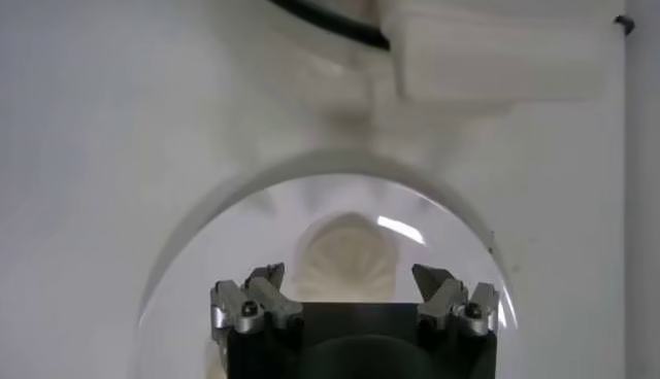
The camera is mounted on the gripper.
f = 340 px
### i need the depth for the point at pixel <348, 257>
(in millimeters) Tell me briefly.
I'd say 283 mm.

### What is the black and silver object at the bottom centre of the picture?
A robot gripper

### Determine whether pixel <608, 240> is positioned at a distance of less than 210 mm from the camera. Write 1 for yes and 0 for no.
0

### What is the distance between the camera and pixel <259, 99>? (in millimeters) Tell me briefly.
It's roughly 289 mm from the lens.

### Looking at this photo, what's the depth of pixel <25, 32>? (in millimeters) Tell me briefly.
Its depth is about 267 mm.

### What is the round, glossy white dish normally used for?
Serving or holding food

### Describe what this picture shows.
A black and silver gripper reaches over a white plate holding a pale, rounded item with pleat-like ridges, on a white surface with a blurry white object and a black cable near the top.

